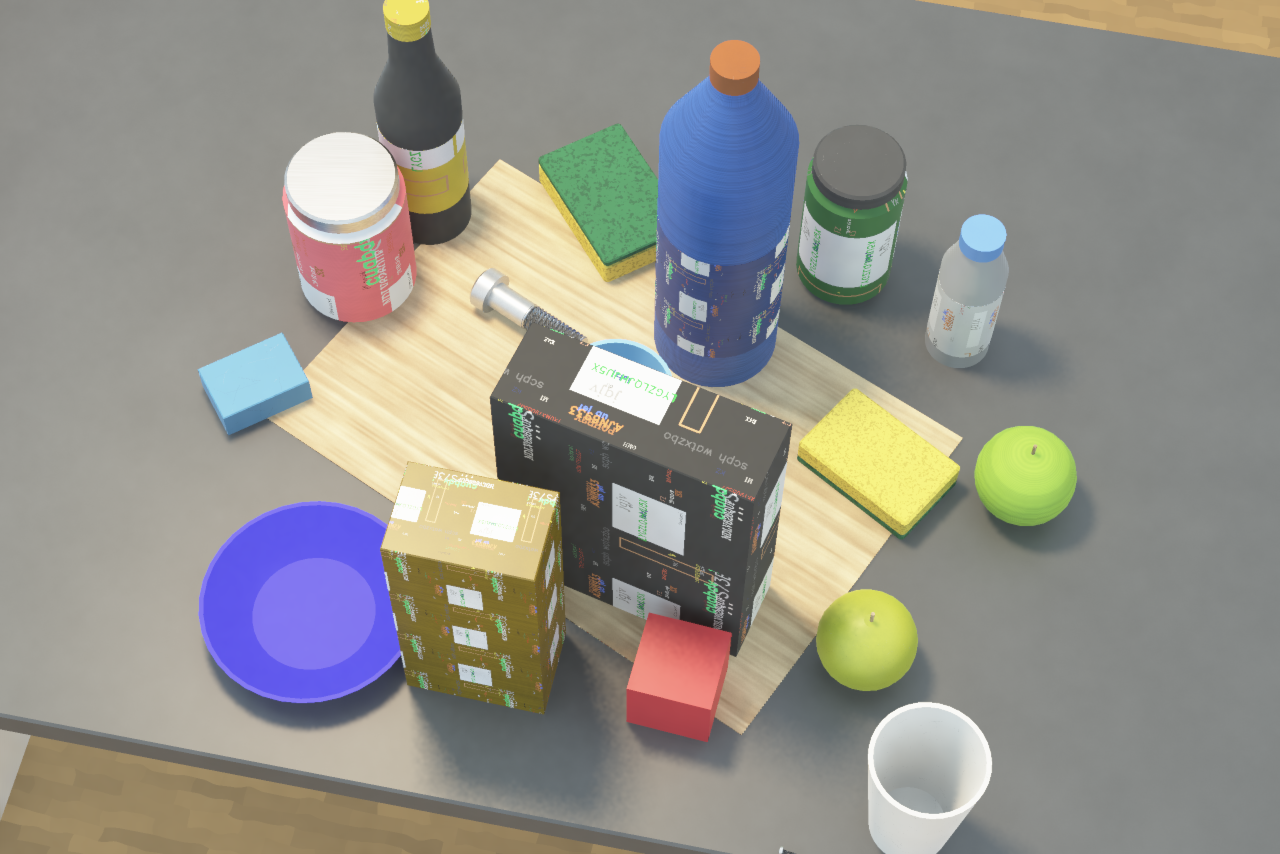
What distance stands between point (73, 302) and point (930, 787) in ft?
2.302

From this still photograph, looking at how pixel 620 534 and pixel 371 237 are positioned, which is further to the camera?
pixel 371 237

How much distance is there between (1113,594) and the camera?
1.522m

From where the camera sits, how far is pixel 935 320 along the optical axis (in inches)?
62.17

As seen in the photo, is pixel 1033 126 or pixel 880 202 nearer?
pixel 880 202

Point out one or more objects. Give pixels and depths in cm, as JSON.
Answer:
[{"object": "block", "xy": [678, 677], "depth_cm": 142.8}, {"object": "box", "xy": [645, 480], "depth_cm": 133.9}]

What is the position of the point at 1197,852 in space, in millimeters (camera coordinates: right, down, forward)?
(354, 270, 1433)

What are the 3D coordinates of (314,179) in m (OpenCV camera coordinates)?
(-0.221, -0.168, 1.529)

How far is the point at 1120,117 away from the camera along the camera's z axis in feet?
5.646

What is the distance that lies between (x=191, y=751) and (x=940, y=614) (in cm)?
50.2

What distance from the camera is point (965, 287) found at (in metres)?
1.524

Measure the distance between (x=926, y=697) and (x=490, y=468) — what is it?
33.8cm

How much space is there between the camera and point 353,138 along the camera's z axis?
1.547 meters

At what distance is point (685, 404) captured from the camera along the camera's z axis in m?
1.334

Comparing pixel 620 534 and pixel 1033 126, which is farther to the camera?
pixel 1033 126

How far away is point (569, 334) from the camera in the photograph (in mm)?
1589

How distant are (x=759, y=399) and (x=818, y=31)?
338mm

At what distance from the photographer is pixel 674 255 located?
147.9 cm
